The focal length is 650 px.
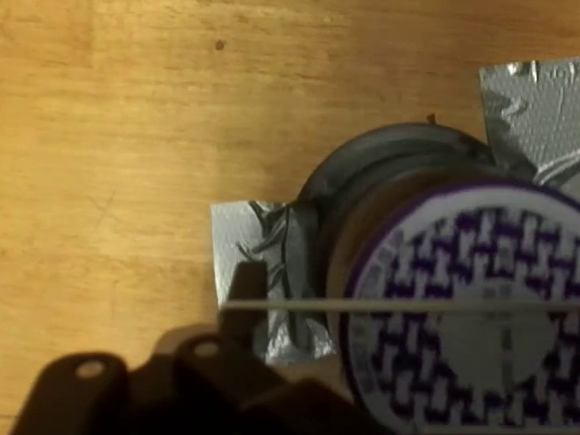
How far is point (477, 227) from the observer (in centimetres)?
13.5

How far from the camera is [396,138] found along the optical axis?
26.3 cm

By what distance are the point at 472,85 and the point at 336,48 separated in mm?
58

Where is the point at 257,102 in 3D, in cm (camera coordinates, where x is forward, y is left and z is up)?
(26.9, 1.3, 4.8)

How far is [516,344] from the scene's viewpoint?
13.7 cm

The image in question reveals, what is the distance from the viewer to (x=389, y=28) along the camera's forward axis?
264 mm

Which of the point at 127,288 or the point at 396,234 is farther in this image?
the point at 127,288

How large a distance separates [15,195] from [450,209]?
206 millimetres

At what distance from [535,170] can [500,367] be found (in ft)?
0.488

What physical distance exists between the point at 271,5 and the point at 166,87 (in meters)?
0.055

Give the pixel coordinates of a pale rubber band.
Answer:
(299, 304)

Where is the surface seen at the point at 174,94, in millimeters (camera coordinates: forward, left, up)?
(271, 48, 51)

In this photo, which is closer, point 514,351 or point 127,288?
point 514,351

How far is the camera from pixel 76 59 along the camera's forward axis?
27.2cm

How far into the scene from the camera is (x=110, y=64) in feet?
0.890

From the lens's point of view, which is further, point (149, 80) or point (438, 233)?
point (149, 80)

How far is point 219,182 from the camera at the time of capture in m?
0.273

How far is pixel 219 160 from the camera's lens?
27.2 centimetres
